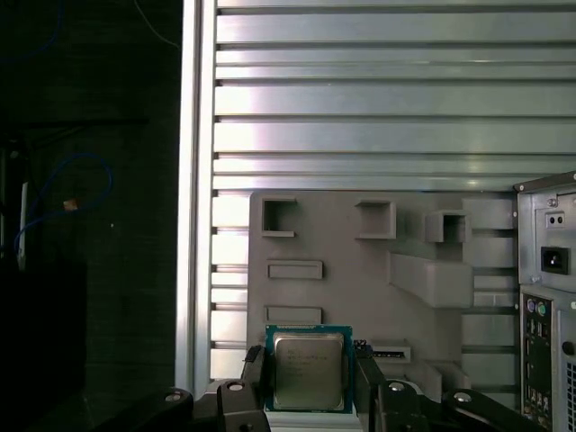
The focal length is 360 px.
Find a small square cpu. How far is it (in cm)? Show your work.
Position in the image: (310, 355)
Edges: (309, 412), (310, 326)
Size in pixels = √((310 - 309)² + (412 - 326)²) = 86 px
Real size ≈ 3.4 cm
Depth = focal length × real size / size in pixels = 360 × 3.4 / 86 = 14.2 cm
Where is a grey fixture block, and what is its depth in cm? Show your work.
Position in the image: (443, 283)
Edges: (428, 304), (434, 260)
Size in pixels = √((434 - 428)² + (304 - 260)²) = 44 px
Real size ≈ 2.9 cm
Depth = focal length × real size / size in pixels = 360 × 2.9 / 44 = 23.7 cm
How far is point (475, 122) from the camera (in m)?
0.37
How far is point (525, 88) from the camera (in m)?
0.37
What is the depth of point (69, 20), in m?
1.29
